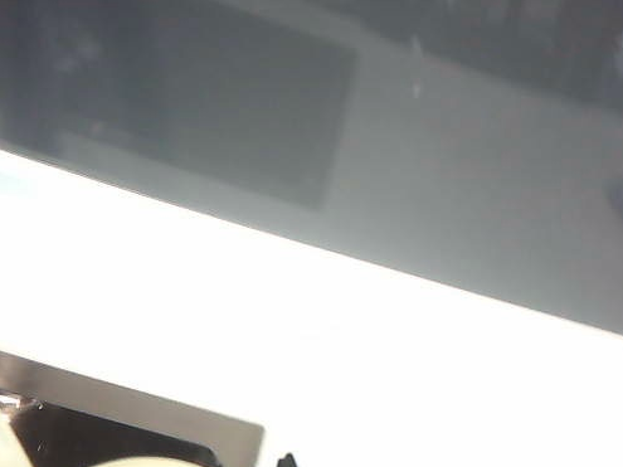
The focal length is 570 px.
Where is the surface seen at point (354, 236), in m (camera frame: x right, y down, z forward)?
(0.031, 0.002, 0.412)

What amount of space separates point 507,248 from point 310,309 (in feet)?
0.484

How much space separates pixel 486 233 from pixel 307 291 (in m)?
0.132

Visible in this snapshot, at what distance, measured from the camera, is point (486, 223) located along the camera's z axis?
1.294ft

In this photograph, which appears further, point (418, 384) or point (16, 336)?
point (418, 384)

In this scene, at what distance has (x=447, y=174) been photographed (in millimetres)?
376

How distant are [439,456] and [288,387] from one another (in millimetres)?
109

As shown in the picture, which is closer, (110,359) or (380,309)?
(110,359)

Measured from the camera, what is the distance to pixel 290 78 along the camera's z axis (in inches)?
13.79

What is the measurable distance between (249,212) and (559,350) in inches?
9.78

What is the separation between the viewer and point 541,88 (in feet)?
1.110

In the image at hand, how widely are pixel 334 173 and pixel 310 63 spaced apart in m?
0.074

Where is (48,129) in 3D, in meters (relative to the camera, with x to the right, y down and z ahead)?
(-0.176, -0.070, 0.387)

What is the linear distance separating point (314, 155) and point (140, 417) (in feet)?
0.642

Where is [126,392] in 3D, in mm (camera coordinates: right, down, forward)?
(-114, 98, 349)

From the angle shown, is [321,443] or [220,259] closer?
[321,443]

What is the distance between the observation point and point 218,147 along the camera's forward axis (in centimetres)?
38.2

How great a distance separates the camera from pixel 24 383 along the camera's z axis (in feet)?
1.098

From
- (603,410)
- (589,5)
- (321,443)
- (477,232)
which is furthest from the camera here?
(603,410)

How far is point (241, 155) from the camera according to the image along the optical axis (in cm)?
38.4

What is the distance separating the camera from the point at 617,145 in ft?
1.158

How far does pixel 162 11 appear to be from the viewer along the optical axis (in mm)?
333

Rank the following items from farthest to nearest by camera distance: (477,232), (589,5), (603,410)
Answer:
(603,410) → (477,232) → (589,5)
